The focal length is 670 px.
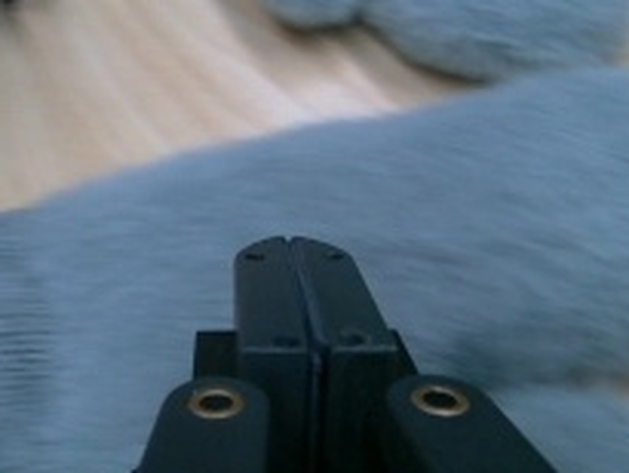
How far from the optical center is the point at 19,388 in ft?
0.438

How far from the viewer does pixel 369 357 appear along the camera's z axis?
0.078 m

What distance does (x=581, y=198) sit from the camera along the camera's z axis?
0.527 feet

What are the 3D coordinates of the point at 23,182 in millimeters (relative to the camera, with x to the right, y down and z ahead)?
(-82, -15, 180)

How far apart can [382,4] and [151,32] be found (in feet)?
0.244

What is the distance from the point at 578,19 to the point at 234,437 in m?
0.172

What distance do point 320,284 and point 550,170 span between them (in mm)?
90

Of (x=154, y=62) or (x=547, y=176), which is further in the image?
(x=154, y=62)

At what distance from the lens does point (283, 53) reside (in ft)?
0.696

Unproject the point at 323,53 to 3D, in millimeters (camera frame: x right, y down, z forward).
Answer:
(2, -58, 213)

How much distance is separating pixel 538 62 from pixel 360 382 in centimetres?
14.3

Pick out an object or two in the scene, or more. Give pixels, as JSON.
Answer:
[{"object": "blurred mitten", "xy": [440, 213]}]

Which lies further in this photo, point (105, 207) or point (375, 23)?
point (375, 23)

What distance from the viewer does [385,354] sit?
7.9cm

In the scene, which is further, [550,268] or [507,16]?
[507,16]

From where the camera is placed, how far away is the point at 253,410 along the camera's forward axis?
69 mm

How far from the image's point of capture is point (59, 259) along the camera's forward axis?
0.158m

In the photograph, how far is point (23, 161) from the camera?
18.4cm
